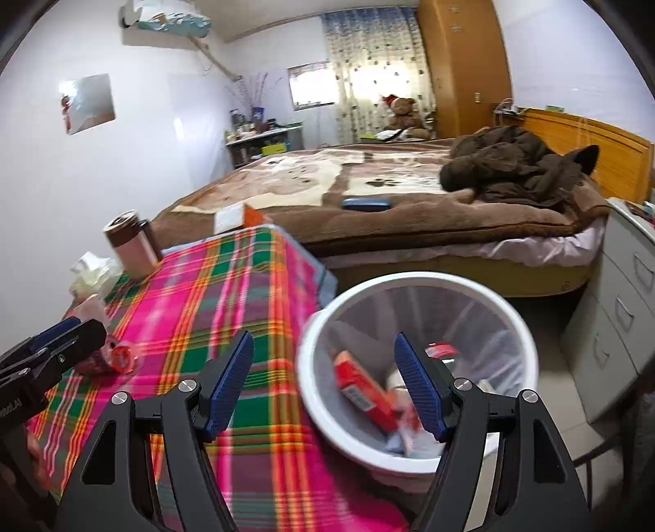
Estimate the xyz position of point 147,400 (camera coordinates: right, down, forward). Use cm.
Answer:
(-6.1, 4.5, 6.4)

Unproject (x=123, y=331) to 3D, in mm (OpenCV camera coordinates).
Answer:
(-315, 95, 302)

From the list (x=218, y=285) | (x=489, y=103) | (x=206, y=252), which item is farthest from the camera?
(x=489, y=103)

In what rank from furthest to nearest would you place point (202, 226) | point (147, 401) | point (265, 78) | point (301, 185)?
point (265, 78) → point (301, 185) → point (202, 226) → point (147, 401)

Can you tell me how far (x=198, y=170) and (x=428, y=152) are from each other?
1839mm

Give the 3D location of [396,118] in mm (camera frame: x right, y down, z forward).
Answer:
(747, -1532, 2108)

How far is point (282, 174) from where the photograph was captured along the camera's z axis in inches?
47.87

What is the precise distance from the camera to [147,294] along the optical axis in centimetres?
38.1

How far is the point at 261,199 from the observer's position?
0.90 metres

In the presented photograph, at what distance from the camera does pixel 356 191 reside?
832 mm

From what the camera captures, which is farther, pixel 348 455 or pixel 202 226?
pixel 202 226

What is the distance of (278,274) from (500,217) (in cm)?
55.9

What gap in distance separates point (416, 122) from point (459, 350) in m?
2.46

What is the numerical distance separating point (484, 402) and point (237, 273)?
37.3 cm

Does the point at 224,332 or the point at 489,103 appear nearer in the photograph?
the point at 224,332

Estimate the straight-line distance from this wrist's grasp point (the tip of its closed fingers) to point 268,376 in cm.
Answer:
12.3

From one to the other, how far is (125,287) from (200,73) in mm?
2417

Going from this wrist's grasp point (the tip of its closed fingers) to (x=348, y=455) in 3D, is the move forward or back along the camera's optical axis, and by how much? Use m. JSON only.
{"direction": "forward", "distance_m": 0.021}

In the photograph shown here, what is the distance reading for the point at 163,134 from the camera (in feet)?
4.71

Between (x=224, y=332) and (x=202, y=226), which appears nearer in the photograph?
(x=224, y=332)

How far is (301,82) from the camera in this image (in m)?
2.15

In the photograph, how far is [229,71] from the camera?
2014 mm

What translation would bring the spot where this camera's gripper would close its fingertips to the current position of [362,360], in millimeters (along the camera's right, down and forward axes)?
(56, 84, 198)

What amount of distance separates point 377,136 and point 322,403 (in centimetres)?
243.2

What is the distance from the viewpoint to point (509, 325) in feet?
0.70

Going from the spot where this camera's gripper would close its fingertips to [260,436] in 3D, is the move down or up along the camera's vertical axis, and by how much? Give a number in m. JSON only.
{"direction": "down", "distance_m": 0.098}

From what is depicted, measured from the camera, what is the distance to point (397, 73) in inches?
73.22
